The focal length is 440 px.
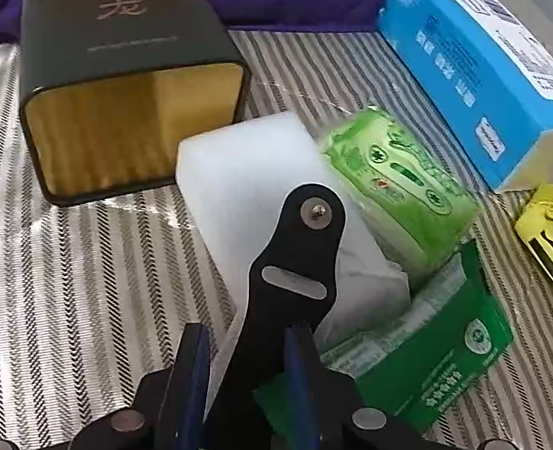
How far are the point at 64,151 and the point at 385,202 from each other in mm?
123

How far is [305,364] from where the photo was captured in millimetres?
98

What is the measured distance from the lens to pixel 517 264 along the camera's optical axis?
0.206 m

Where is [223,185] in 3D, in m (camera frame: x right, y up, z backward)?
(-0.018, 0.013, -0.147)

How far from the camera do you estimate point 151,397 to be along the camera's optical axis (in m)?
0.086

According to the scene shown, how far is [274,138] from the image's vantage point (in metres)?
0.161

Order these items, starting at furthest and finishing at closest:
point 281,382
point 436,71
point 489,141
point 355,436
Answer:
point 436,71
point 489,141
point 281,382
point 355,436

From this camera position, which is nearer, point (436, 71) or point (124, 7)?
point (124, 7)

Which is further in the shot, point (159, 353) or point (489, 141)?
point (489, 141)

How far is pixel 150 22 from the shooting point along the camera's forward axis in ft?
0.456

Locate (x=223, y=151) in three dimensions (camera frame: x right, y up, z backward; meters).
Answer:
(-0.019, 0.026, -0.152)

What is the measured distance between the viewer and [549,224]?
205mm

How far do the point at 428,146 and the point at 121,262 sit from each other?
0.566 ft

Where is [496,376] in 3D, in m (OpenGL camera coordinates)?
(0.099, -0.067, -0.168)

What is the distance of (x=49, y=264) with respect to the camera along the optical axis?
5.86 inches

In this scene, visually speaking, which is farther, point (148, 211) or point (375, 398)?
point (148, 211)

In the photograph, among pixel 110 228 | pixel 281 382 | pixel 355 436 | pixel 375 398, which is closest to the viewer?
pixel 355 436

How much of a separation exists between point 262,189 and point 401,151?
0.077 meters

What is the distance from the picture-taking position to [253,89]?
0.226 m

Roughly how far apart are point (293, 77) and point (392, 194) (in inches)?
4.12

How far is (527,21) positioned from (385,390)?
19.93 inches

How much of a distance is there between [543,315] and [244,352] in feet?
0.547

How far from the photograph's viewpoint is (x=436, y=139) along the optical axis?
237 mm
